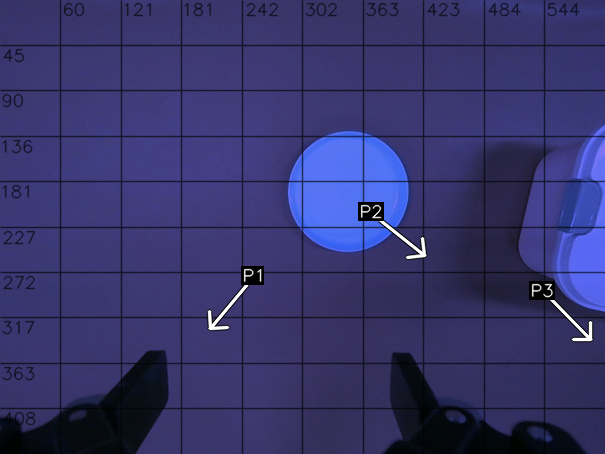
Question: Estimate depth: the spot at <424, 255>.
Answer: 61.3 cm

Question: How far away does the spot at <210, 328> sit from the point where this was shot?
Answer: 62.9 cm

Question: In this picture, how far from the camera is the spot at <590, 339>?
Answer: 62.0 cm

